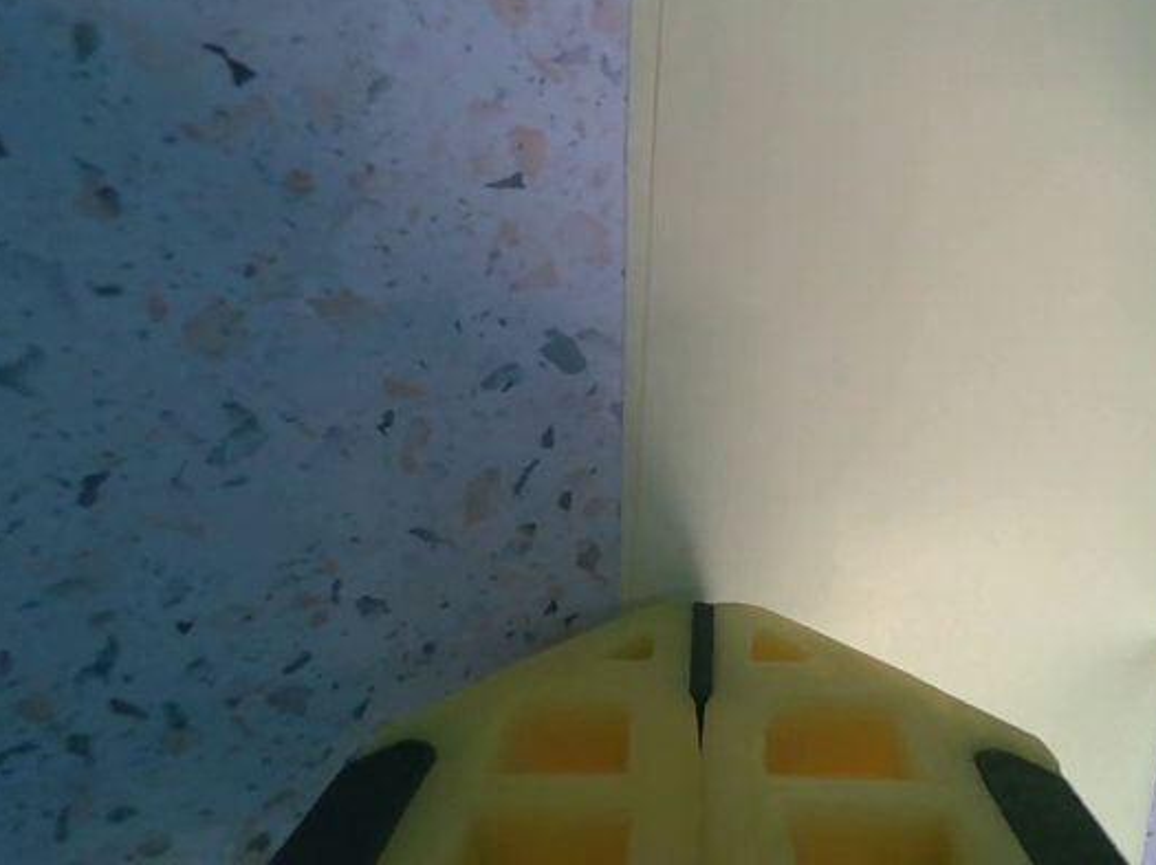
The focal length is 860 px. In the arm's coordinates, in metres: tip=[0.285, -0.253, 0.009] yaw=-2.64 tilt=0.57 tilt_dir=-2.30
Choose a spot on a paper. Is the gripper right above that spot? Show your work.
Paper: pixel (952, 49)
Where the gripper would land: (693, 640)
Gap right in the image ≈ 0.032 m
Gap up in the image ≈ 0.062 m
Image right, in the arm's axes = (cos(yaw), sin(yaw)) = (cos(-2.64), sin(-2.64)) = (-0.877, -0.481)
Image up, in the arm's axes = (-sin(yaw), cos(yaw)) = (0.481, -0.877)
Move = gap right · image right + gap up · image up = 0.032 · (-0.877, -0.481) + 0.062 · (0.481, -0.877) = (0.002, -0.070) m
Target = tip + move = (0.285, -0.253) + (0.002, -0.070) = (0.287, -0.323) m
Distance to move = √(0.002² + (-0.070)²) = 0.070 m
Lined up (within 0.02 m)? 0.070 ≥ 0.02, so no
